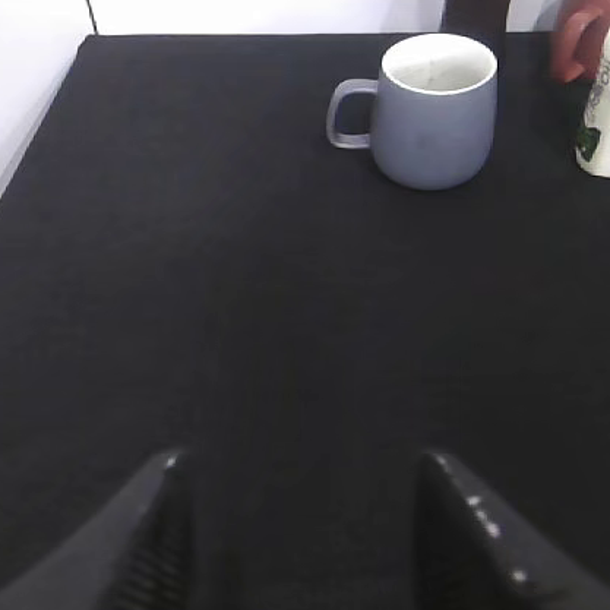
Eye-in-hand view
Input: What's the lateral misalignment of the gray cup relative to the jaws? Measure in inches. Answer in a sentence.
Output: Lining my fingers up with the gray cup takes a sideways move of 4 in right.
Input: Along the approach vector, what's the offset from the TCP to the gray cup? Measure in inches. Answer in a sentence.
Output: The forward distance from the fingertips along the approach axis to the gray cup is 16 in.
